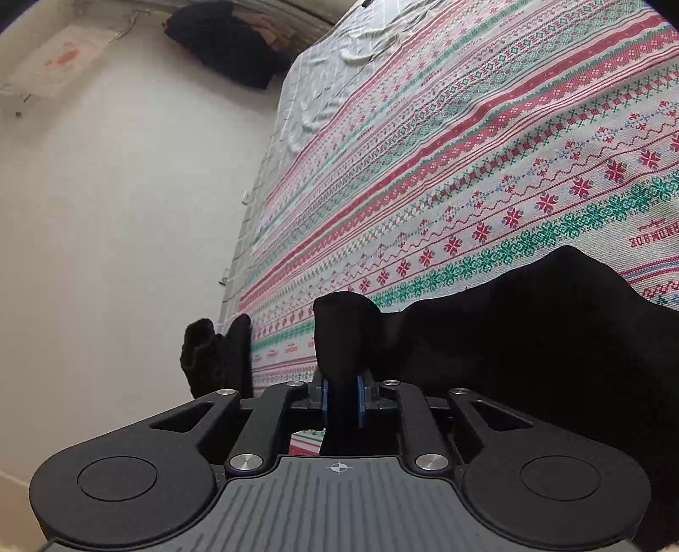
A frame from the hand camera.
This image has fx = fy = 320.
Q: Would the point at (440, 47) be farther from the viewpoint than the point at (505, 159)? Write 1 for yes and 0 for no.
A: 1
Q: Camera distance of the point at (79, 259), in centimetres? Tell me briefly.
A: Maybe 112.6 centimetres.
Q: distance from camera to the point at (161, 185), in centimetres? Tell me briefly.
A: The camera is 143.3 centimetres from the point at (161, 185).
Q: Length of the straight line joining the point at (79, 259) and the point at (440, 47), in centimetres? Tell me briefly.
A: Best guess: 162.0 centimetres.
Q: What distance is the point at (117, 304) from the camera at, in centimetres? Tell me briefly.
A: Looks like 119.8 centimetres.
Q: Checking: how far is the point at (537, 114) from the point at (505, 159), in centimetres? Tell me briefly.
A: That's roughly 4.9 centimetres.
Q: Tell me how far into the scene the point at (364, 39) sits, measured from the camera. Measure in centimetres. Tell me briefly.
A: The camera is 59.8 centimetres from the point at (364, 39).
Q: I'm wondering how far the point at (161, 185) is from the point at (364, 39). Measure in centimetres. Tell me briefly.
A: Roughly 132.3 centimetres in a straight line.
